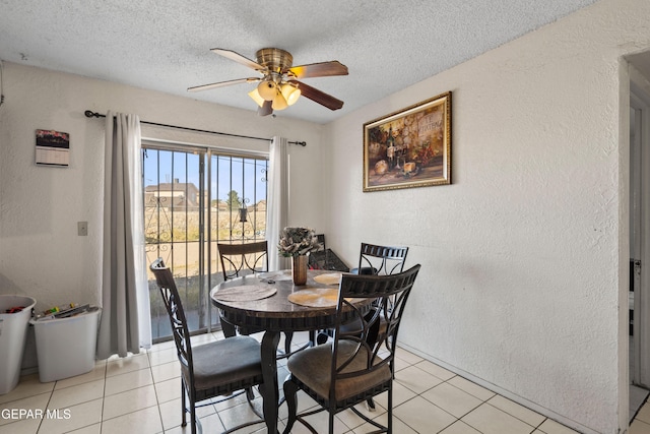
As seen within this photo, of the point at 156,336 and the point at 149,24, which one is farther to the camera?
the point at 156,336

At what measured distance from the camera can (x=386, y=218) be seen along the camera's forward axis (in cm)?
315

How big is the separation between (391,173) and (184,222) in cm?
225

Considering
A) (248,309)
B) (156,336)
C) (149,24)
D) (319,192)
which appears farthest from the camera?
(319,192)

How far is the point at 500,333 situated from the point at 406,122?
6.44ft

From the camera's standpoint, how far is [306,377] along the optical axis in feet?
5.07

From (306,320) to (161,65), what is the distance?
234 cm

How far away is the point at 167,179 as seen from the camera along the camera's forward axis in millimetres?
3139

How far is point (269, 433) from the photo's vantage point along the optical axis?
157 centimetres

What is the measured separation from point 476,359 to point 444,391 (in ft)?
1.20

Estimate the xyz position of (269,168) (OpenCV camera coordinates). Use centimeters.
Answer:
(-68, -59, 365)

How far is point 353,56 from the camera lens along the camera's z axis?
2.33 m

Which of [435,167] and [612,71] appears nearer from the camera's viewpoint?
[612,71]

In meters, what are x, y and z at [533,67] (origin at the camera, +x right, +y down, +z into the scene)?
(1.40, -1.00, 2.00)

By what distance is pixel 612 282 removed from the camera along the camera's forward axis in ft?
5.53

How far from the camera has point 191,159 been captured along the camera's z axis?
10.7ft

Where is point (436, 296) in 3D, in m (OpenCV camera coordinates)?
(0.98, 0.70, 2.64)

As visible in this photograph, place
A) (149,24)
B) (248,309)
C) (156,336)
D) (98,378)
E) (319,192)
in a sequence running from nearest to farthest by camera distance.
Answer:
(248,309), (149,24), (98,378), (156,336), (319,192)

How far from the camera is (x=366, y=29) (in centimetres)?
199

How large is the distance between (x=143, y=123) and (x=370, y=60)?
221 centimetres

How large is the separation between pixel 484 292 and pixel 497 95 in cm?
147

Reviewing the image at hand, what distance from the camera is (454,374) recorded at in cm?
246
